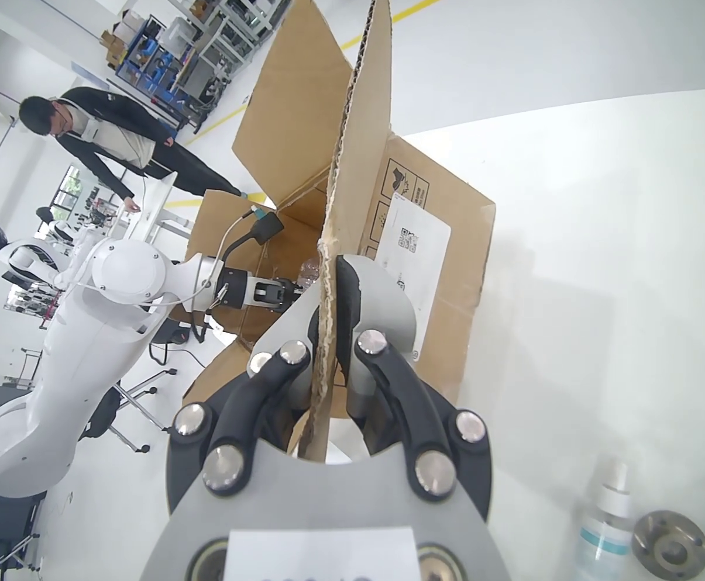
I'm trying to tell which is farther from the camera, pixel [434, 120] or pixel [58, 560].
It's pixel [58, 560].
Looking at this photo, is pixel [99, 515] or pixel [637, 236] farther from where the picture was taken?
Pixel [99, 515], I'd say.
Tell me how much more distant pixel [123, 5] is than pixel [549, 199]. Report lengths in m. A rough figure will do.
Something like 3.4 m.
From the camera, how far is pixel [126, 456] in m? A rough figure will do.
Its depth is about 2.2 m.
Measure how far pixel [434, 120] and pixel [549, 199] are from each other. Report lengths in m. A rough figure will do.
Approximately 1.3 m.
